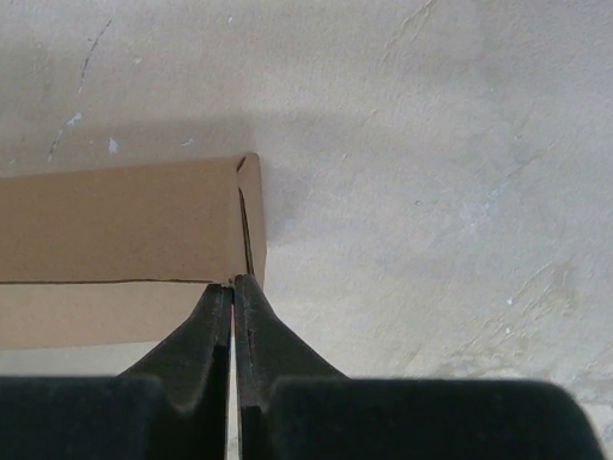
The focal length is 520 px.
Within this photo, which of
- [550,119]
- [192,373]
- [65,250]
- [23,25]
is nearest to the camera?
[192,373]

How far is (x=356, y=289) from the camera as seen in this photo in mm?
288

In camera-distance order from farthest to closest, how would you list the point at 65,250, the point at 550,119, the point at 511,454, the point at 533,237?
the point at 533,237, the point at 550,119, the point at 65,250, the point at 511,454

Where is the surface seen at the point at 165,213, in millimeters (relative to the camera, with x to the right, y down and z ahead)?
(-41, -5, 146)

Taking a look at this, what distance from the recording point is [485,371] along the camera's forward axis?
31.7 cm

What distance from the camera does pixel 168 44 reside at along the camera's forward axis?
8.91 inches

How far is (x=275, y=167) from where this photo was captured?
0.835 feet

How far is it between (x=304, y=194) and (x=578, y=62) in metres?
0.13

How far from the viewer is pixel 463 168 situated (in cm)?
26.1

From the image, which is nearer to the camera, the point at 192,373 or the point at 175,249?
the point at 192,373

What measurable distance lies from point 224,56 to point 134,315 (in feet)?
0.40

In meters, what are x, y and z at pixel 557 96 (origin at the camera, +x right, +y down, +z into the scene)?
(0.111, -0.060, 0.248)

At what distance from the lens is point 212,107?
0.786ft

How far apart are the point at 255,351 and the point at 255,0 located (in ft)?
0.58

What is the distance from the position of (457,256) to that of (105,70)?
0.20m

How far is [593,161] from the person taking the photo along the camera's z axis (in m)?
0.26

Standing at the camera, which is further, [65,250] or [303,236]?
[303,236]

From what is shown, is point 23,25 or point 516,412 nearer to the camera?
point 516,412

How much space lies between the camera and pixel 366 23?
229mm

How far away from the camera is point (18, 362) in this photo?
0.983ft

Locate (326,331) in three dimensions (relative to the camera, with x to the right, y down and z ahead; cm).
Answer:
(1.0, 5.7, 29.9)

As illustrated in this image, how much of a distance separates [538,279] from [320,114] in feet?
0.48

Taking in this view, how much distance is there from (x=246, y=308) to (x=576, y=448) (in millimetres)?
84
